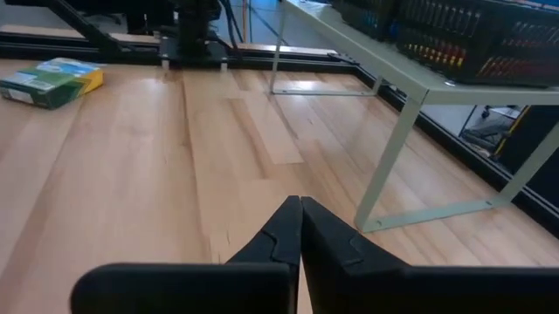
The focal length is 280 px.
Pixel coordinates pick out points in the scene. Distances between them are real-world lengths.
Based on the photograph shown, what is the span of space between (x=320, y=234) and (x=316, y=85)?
0.536m

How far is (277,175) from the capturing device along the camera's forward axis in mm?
331

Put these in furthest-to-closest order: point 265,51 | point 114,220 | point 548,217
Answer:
point 265,51, point 548,217, point 114,220

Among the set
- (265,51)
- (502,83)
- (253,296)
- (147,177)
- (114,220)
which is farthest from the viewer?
(265,51)

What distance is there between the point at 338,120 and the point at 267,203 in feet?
0.773

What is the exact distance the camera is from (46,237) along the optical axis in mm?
223

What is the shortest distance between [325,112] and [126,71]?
0.352 m

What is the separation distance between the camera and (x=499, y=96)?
21.9cm

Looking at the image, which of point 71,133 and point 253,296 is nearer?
point 253,296

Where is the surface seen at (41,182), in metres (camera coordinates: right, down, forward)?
(-0.224, 0.022, 0.266)

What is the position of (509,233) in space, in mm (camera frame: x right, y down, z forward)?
(263, 84, 316)

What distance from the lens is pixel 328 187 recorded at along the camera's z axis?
32.8cm

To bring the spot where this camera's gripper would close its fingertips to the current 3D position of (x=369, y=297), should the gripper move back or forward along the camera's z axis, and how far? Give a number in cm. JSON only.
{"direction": "back", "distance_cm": 6.4}

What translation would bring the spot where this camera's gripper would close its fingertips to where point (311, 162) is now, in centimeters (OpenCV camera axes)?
(3.3, -1.4, 25.3)

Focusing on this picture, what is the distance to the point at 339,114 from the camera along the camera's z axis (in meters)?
0.487

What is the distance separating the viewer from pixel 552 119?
5.889ft

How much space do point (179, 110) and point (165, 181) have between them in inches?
6.03

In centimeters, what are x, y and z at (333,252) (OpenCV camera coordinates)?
(1.3, 2.1, 6.4)

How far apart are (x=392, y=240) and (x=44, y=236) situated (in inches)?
12.10

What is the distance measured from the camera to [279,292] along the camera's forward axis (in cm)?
3.5

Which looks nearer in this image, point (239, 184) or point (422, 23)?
point (422, 23)

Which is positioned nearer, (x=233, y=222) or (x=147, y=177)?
(x=233, y=222)

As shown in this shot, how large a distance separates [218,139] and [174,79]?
0.638ft

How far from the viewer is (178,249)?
0.235 meters

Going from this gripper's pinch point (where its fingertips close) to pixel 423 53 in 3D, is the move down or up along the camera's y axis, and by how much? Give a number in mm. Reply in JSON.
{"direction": "up", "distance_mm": 109}

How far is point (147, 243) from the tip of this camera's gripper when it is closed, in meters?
0.179

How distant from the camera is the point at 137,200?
269mm
